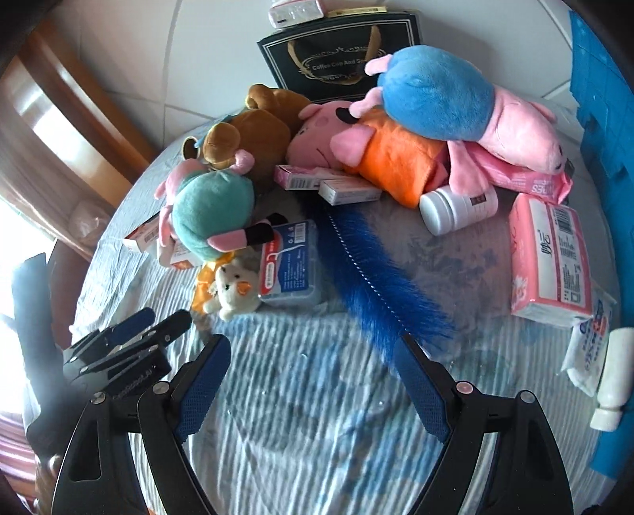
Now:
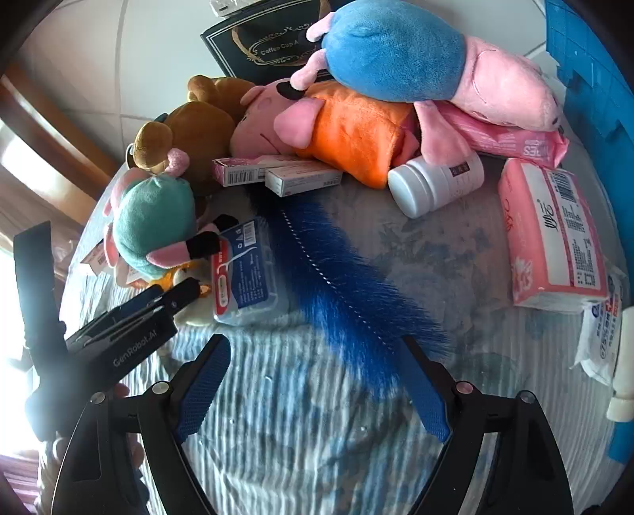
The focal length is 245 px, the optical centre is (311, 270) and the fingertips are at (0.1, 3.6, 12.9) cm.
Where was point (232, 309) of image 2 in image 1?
[275, 292]
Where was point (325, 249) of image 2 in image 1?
[364, 252]
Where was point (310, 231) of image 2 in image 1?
[352, 236]
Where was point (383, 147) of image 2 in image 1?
[419, 175]
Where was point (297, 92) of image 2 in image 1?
[353, 118]
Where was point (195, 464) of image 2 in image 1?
[218, 433]
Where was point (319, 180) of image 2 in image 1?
[363, 195]
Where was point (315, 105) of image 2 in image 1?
[367, 132]
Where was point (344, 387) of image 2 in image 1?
[369, 366]
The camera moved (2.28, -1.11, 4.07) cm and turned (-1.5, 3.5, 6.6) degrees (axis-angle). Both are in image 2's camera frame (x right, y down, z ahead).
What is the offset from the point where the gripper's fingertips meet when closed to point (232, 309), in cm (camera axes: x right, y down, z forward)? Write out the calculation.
In image 1: (275, 292)
Lens distortion: too large to triangulate
Estimated depth ≈ 17.5 cm
Right of the camera ≈ -6.0 cm
Down from the camera ≈ 2.9 cm
Offset = (right, down, depth) − fingertips = (-6.0, 2.9, 17.5) − (0.1, 3.6, 12.9) = (-6.1, -0.7, 4.6) cm
Between the fingers? no
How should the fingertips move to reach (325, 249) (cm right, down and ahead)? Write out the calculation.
In image 1: (364, 252)
Lens distortion: too large to triangulate
Estimated depth ≈ 17.1 cm
Right of the camera = (x − centre x) × depth / focal length = (325 − 311) × 17.1 / 245 = 1.0 cm
Down from the camera = (y − centre y) × depth / focal length = (249 − 270) × 17.1 / 245 = -1.5 cm
Offset = (right, down, depth) − fingertips = (1.0, -1.5, 17.1) − (0.1, 3.6, 12.9) = (0.9, -5.1, 4.2) cm
Between the fingers? no
